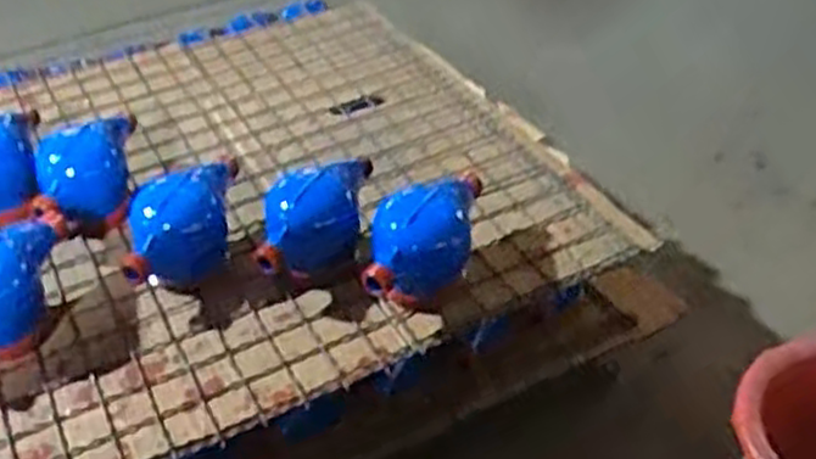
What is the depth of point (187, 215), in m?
0.76
